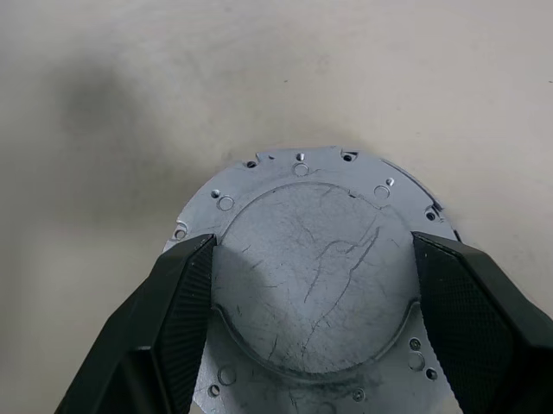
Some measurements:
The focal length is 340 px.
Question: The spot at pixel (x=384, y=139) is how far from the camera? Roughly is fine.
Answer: I'd estimate 16 cm.

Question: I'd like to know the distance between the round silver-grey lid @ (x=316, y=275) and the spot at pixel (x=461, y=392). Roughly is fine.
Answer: They're about 4 cm apart.

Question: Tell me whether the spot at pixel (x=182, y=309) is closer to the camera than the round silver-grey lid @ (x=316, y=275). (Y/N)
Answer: Y

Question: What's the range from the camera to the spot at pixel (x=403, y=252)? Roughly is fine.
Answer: Looks like 9 cm.

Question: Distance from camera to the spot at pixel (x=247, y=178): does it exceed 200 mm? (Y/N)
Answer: N

